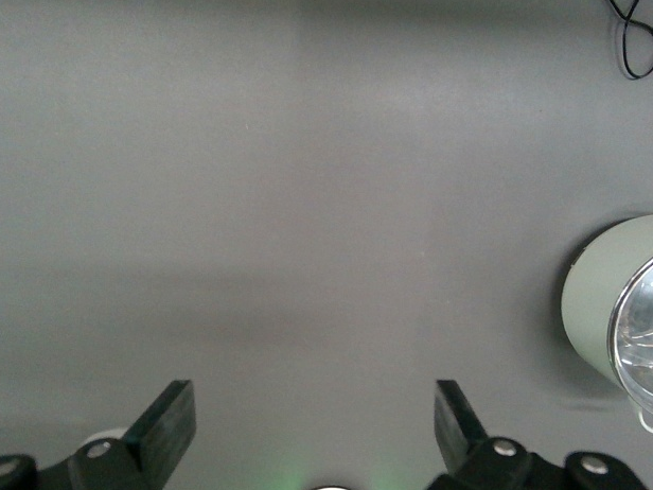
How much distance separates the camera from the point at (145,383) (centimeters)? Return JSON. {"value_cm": 67.3}
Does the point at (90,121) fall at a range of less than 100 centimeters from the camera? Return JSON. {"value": true}
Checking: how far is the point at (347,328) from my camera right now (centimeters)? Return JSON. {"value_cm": 63.6}
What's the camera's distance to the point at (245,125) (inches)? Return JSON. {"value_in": 23.0}
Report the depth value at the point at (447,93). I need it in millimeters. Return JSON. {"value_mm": 562}
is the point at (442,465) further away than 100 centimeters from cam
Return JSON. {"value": false}
